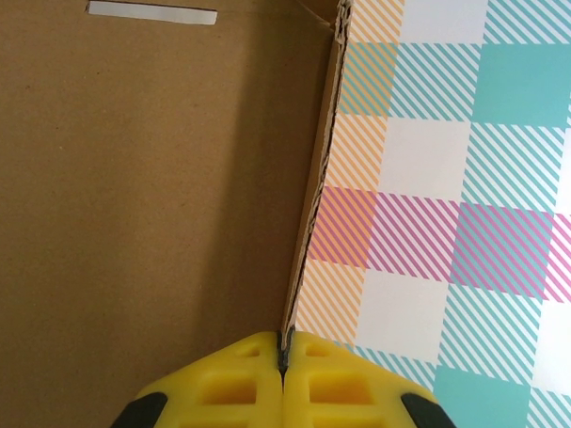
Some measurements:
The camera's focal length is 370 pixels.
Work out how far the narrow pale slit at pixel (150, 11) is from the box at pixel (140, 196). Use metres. about 0.087 m
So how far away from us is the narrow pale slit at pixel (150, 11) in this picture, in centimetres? about 17.0 cm
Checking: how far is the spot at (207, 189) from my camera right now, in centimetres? about 15.7 cm
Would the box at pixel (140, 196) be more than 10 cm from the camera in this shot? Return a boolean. true
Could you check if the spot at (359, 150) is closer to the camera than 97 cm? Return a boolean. true
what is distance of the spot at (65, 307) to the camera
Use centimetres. about 16.7 cm
